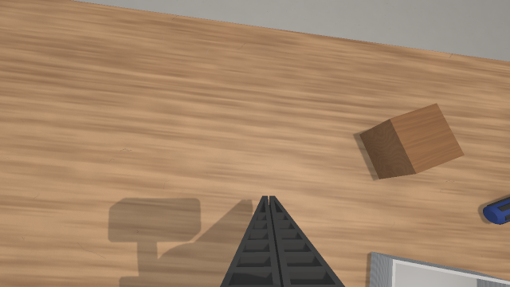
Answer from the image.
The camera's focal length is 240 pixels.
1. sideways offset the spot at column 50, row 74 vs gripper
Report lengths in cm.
left: 21.8
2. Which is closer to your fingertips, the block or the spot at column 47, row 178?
block
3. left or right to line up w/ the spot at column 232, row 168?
left
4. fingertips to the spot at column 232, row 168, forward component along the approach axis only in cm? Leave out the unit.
6.2
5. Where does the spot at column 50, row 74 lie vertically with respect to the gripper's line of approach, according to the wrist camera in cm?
up: 9.5
